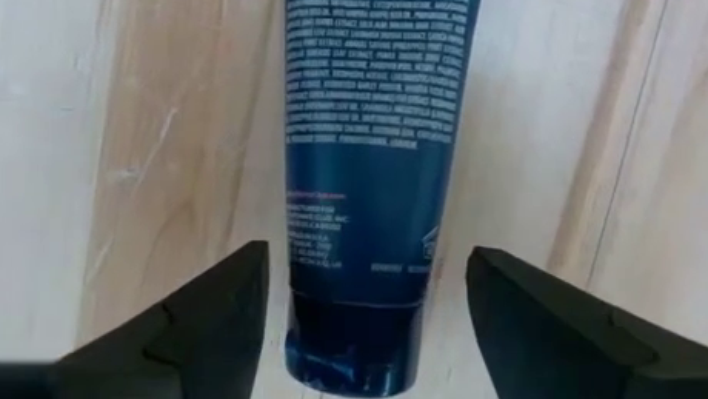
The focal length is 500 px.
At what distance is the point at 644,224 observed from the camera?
123mm

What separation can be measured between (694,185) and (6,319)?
172 millimetres

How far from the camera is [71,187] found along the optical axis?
0.385 feet

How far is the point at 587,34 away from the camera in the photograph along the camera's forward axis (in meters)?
0.11

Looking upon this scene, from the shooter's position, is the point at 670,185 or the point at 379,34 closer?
the point at 379,34

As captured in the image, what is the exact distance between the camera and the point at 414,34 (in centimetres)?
9.5

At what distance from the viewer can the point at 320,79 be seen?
0.10m

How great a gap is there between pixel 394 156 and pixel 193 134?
0.168 feet

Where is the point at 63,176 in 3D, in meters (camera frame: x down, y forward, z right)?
(-0.006, 0.117, -0.071)

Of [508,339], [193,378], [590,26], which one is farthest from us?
[590,26]

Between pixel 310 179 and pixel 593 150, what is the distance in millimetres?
69

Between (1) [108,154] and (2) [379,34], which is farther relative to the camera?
(1) [108,154]

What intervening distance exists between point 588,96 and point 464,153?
0.101ft

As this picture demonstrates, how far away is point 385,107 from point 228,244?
54mm

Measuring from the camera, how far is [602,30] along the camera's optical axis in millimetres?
114

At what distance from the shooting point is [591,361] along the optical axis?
0.07 metres

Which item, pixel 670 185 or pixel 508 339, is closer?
pixel 508 339

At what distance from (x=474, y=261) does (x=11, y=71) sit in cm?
11.4

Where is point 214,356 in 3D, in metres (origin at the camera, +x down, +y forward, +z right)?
(0.022, 0.070, -0.020)

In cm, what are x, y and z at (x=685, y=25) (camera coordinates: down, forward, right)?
(-3.9, 11.4, 7.4)

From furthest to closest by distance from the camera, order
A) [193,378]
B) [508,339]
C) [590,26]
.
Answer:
[590,26]
[508,339]
[193,378]

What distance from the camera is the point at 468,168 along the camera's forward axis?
119 millimetres

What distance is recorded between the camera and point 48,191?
0.386 ft
